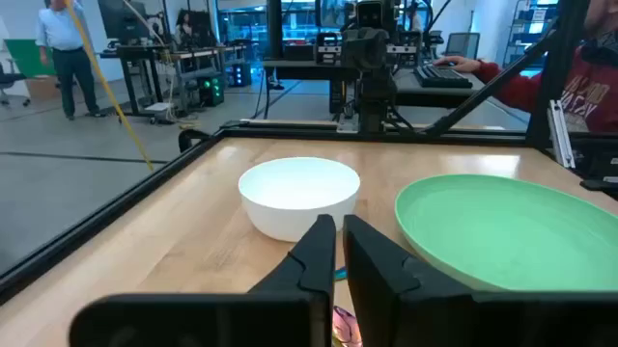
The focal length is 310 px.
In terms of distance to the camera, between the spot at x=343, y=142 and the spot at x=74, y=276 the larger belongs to the spot at x=343, y=142.
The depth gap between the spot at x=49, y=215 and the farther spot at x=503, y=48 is 2.32 meters.
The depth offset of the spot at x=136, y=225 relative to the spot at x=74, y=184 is -2.03 meters.
